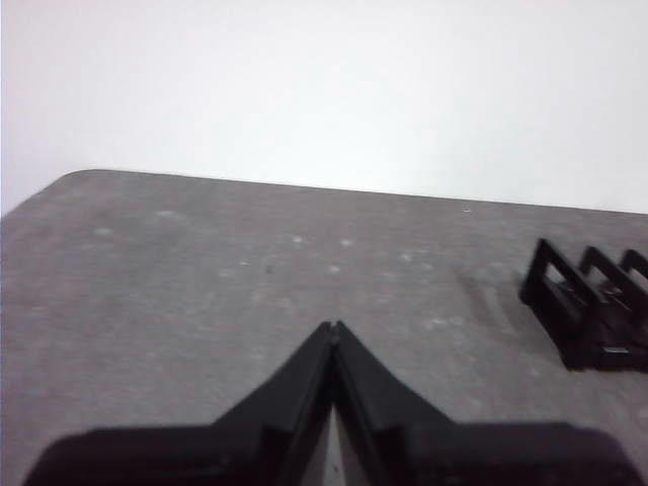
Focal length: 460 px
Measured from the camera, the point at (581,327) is 41.3 centimeters away.
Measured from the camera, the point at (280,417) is 8.0 centimeters away.
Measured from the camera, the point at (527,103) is 70.2 centimeters away.
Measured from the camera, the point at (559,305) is 45.0 centimeters away.
